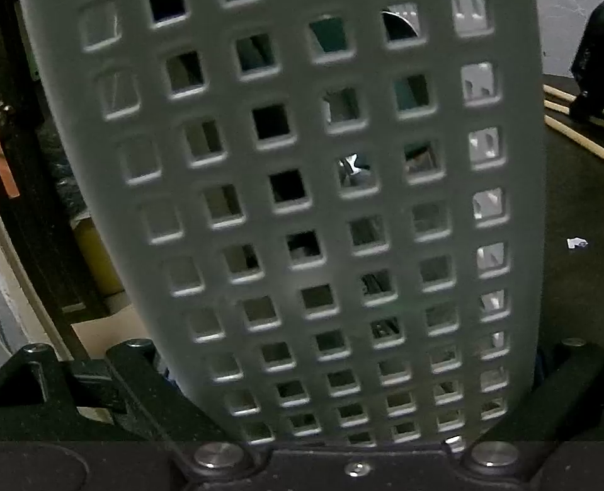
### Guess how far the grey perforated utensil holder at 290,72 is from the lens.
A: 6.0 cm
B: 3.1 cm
A: 6.0 cm

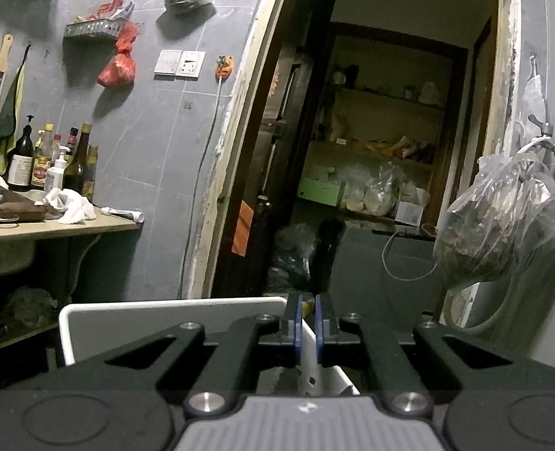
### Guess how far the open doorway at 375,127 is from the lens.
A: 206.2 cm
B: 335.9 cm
A: 206.2 cm

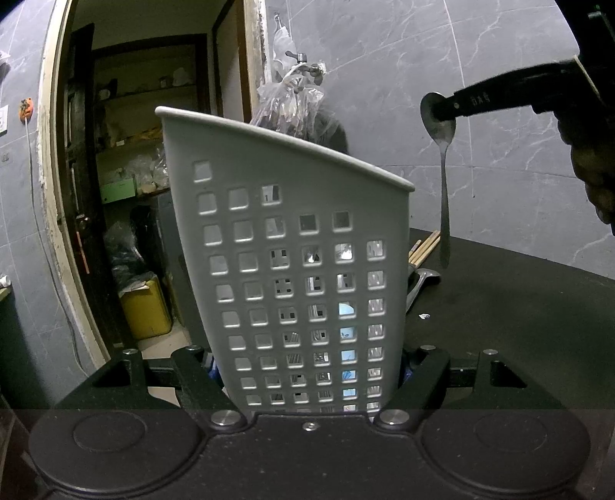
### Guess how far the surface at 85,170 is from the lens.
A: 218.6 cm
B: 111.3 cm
B: 111.3 cm

